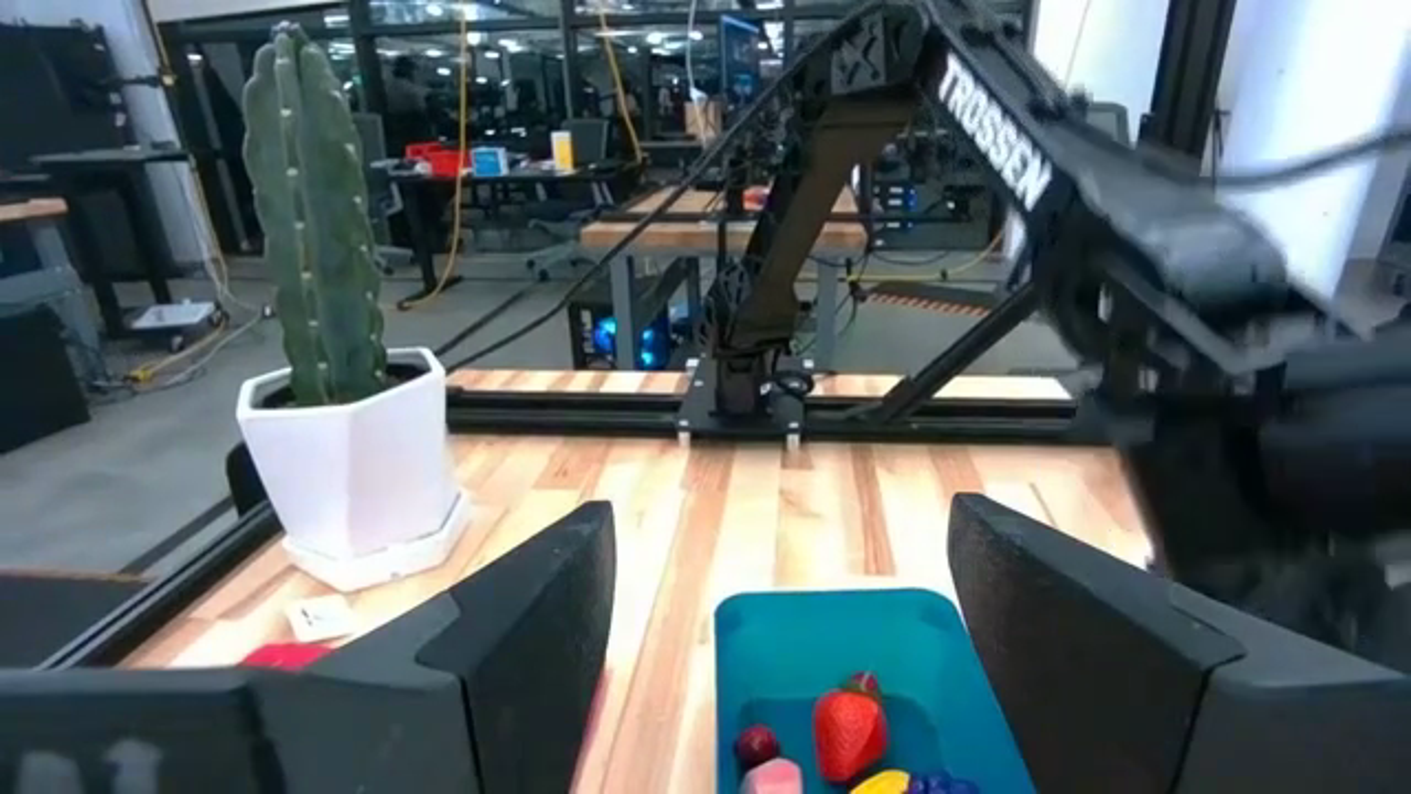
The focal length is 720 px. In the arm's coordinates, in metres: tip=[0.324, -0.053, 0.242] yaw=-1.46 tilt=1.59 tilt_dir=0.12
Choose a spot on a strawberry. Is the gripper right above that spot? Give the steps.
Strawberry: pixel (849, 724)
Spot straight below the gripper: below the image
Gap right in the image ≈ 0.058 m
Gap up in the image ≈ 0.185 m
Image right, in the arm's axes = (cos(yaw), sin(yaw)) = (cos(-1.46), sin(-1.46)) = (0.111, -0.994)
Image up, in the arm's axes = (-sin(yaw), cos(yaw)) = (0.994, 0.111)
Move = gap right × image right + gap up × image up = 0.058 × (0.111, -0.994) + 0.185 × (0.994, 0.111) = (0.190, -0.037) m
Goal = tip + move = (0.324, -0.053) + (0.190, -0.037) = (0.514, -0.090) m
Length of the move = √(0.190² + (-0.037)²) = 0.194 m
Lined up (within 0.02 m)? 0.194 ≥ 0.02, so no
